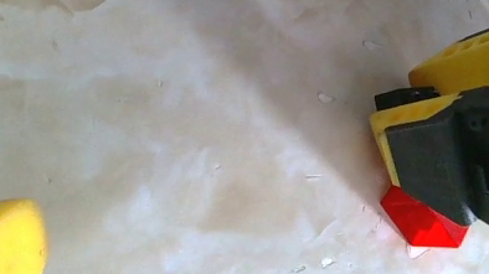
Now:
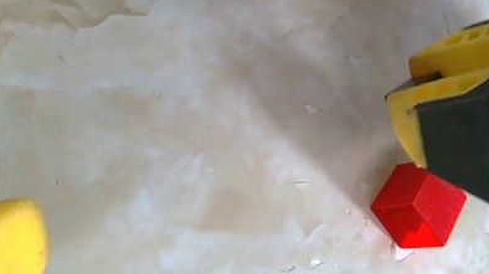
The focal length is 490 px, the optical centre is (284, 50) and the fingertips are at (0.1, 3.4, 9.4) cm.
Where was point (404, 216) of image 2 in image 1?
[415, 213]
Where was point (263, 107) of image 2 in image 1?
[274, 96]
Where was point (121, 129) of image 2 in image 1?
[120, 122]
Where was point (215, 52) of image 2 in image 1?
[222, 37]
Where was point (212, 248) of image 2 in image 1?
[218, 249]
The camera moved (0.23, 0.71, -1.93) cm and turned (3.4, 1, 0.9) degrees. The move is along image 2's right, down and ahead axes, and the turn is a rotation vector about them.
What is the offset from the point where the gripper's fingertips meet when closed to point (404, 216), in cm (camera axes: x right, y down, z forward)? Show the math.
In image 1: (415, 213)
Lens distortion: small
Corrected for the turn = (415, 213) rotated by (-3.4, -1, -0.9) degrees = (411, 243)
Parallax in y = 243 - 216 = 27 px
Pixels from centre = 243 - 50 = 193 px
Depth = (focal length × move down - pixels from centre × move ahead) / parallax = (490 × 0.71 - 193 × (-1.93)) / 27 = (347.9 - (-372.49)) / 27 = 720.39 / 27 = 26.7 cm
Right of the camera = (x - centre x) × depth / focal length = (404 - 284) × 26.7 / 490 = 6.5 cm
Down from the camera = (y - centre y) × depth / focal length = (216 - 50) × 26.7 / 490 = 9.0 cm
Offset = (right, down, depth) - fingertips = (6.5, 9.0, 26.7) - (0.1, 3.4, 9.4) = (6.4, 5.6, 17.3) cm
Between the fingers? no
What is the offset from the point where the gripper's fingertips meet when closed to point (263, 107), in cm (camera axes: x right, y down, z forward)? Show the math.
In image 1: (274, 96)
Lens distortion: small
Corrected for the turn = (274, 96) rotated by (-3.4, -1, -0.9) degrees = (266, 126)
Parallax in y = 126 - 107 = 19 px
Pixels from centre = 126 - 50 = 76 px
Depth = (focal length × move down - pixels from centre × move ahead) / parallax = (490 × 0.71 - 76 × (-1.93)) / 19 = (347.9 - (-146.68)) / 19 = 494.58 / 19 = 26.0 cm
Right of the camera = (x - centre x) × depth / focal length = (263 - 284) × 26.0 / 490 = -1.1 cm
Down from the camera = (y - centre y) × depth / focal length = (107 - 50) × 26.0 / 490 = 3.0 cm
Offset = (right, down, depth) - fingertips = (-1.1, 3.0, 26.0) - (0.1, 3.4, 9.4) = (-1.2, -0.4, 16.6) cm
Between the fingers? no
